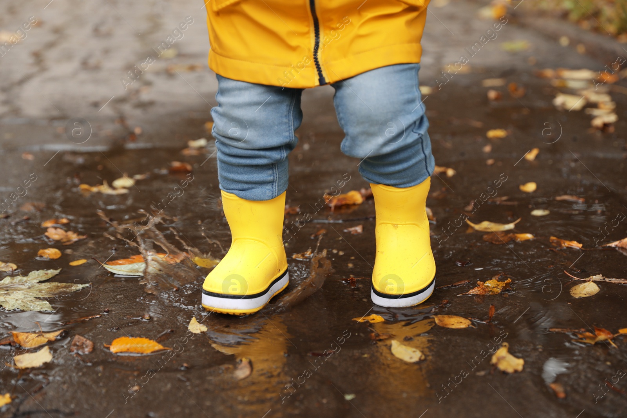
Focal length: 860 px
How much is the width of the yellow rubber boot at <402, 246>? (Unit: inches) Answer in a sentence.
The width across the yellow rubber boot at <402, 246> works out to 3.0 in.
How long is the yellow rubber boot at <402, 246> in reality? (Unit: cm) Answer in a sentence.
In real life, the yellow rubber boot at <402, 246> is about 16.9 cm long.
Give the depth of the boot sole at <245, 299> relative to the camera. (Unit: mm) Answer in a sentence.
Measured from the camera, the boot sole at <245, 299> is 1201 mm away.
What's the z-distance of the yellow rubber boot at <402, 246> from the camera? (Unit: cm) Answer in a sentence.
The range from the camera to the yellow rubber boot at <402, 246> is 123.7 cm.
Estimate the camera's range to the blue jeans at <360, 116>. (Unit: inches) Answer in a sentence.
The distance between the lens and the blue jeans at <360, 116> is 44.2 in.
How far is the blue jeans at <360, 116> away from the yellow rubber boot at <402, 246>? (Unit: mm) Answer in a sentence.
The real-world distance between the blue jeans at <360, 116> and the yellow rubber boot at <402, 246> is approximately 219 mm.
